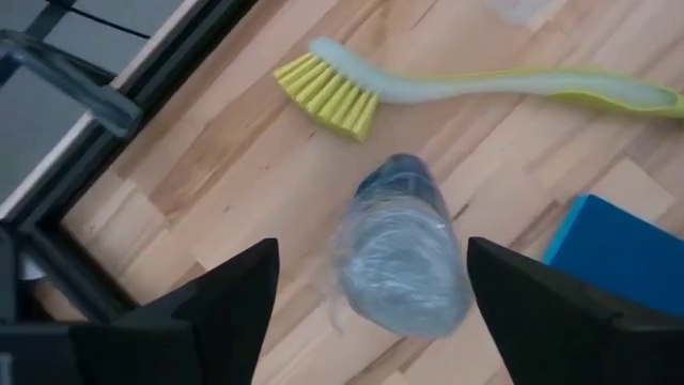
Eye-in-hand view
Give me the depth of the spot at (x=152, y=87). In inches, please. Tell me briefly.

Looking through the camera, the spot at (x=152, y=87) is about 9.1 inches away.

How far are the spot at (x=293, y=198) and the spot at (x=502, y=266) from each other in inches? Tell me briefly.

The spot at (x=293, y=198) and the spot at (x=502, y=266) are 6.7 inches apart.

The spot at (x=220, y=339) is how far from the spot at (x=371, y=326) in inches? Tell me briefly.

Measured in 3D, the distance from the spot at (x=371, y=326) to the spot at (x=220, y=339) is 7.2 inches.

